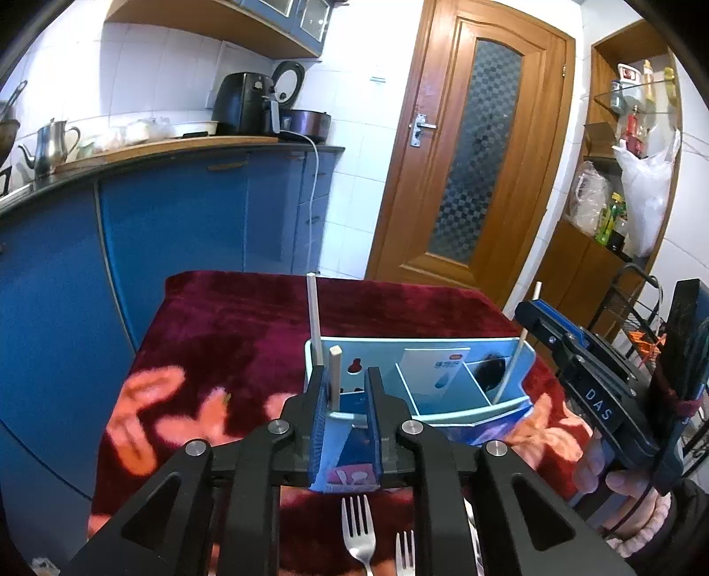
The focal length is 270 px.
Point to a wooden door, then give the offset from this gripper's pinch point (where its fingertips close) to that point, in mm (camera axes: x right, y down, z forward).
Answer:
(469, 168), offset (608, -712, 1032)

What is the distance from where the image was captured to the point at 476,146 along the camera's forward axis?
1092 millimetres

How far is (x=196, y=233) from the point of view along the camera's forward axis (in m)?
0.59

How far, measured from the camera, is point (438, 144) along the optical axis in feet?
3.72

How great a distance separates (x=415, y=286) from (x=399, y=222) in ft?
3.27

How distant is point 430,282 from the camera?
1504 mm

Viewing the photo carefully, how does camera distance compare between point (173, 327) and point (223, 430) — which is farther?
point (173, 327)

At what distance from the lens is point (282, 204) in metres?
0.98

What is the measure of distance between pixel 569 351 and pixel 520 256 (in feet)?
4.75

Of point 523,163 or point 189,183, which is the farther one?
point 523,163

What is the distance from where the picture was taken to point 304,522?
15.3 cm

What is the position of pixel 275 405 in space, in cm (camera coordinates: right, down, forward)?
(-6.9, 9.8, 24.2)

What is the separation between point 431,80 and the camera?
96.5 cm

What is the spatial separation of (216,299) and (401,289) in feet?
0.99

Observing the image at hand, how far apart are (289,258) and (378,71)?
1093 mm

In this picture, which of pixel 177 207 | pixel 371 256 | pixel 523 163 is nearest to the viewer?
pixel 177 207

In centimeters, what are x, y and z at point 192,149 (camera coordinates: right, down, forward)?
(-33.2, -32.6, 44.5)

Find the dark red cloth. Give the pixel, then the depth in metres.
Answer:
(230,336), 0.303 metres

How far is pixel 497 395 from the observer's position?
22.0cm

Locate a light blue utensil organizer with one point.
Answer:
(425, 410)
